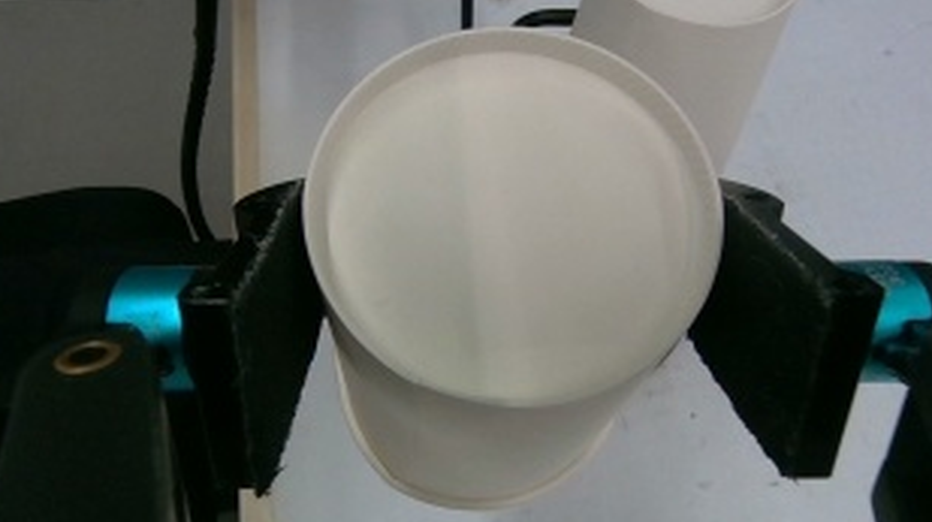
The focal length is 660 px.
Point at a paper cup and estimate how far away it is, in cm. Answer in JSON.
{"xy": [514, 194], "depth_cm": 10.0}
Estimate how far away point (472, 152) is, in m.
0.10
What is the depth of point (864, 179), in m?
0.38
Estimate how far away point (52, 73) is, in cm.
128.0
